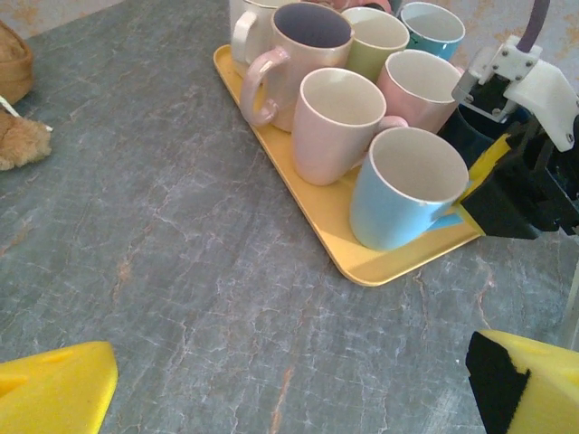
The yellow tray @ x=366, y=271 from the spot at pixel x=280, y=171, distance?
13.9 cm
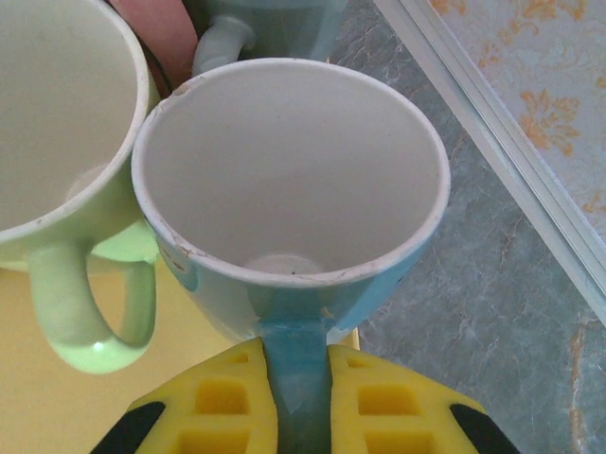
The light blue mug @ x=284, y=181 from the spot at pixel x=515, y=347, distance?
16.0 cm
